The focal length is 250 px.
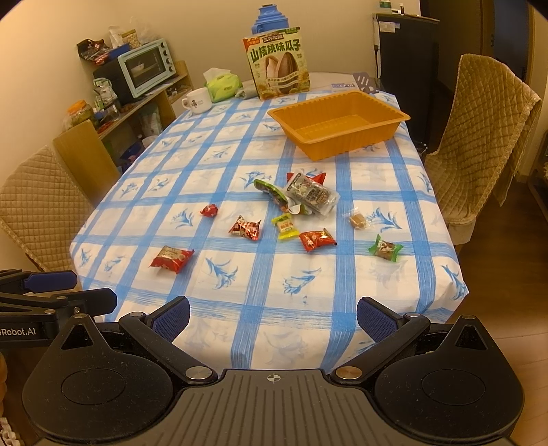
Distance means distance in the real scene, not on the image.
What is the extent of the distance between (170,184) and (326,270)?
42.5 cm

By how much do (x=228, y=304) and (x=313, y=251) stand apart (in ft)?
0.466

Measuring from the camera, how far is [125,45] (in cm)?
98.1

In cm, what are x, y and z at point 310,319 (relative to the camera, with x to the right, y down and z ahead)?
(4.5, 10.2, 30.7)

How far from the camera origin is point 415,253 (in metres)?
0.335

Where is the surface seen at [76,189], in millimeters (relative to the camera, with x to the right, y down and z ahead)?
(-992, -239, 987)

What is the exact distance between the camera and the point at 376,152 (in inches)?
20.04

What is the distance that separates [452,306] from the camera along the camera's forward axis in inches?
12.20

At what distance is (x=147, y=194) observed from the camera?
564 mm

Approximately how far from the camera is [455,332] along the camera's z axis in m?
0.065

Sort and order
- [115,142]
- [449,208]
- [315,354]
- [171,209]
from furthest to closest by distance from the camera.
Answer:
[115,142] > [449,208] > [171,209] > [315,354]

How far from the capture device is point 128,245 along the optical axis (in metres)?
0.457

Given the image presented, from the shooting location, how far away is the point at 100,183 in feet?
3.670

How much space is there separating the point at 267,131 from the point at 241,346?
55.0cm

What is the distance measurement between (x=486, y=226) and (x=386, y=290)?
140.4 cm

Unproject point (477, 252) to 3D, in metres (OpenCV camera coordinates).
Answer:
(1.097, 0.081, 1.055)

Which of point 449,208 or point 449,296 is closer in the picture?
point 449,296

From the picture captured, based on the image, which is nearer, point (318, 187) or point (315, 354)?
point (315, 354)

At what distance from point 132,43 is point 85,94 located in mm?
418

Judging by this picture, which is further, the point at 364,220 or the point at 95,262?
the point at 95,262

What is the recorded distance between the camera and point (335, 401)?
1.85 inches

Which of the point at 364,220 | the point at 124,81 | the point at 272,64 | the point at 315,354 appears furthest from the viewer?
the point at 124,81

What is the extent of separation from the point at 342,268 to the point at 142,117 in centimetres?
167.6
